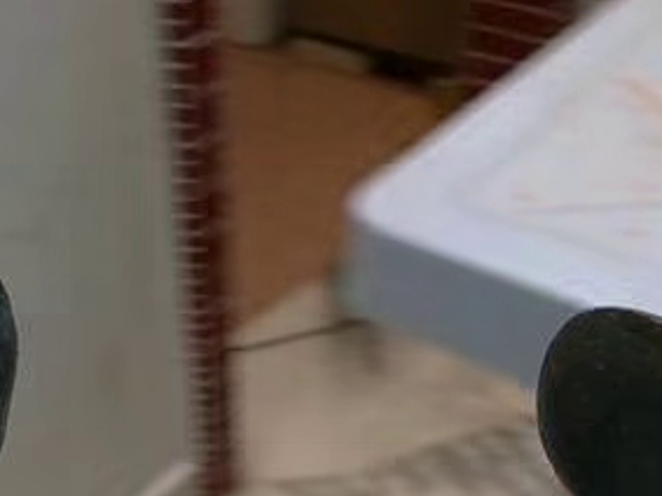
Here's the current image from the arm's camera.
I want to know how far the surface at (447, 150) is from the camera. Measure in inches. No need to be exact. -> About 14 inches from the camera.
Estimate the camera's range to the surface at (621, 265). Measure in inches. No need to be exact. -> The surface at (621, 265) sits about 12 inches away.
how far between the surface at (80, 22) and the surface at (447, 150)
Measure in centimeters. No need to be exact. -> It comes to 56 centimeters.
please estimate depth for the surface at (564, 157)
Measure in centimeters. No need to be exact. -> That's 36 centimeters.
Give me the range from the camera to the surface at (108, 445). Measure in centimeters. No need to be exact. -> 95 centimeters, roughly.
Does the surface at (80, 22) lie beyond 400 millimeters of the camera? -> yes
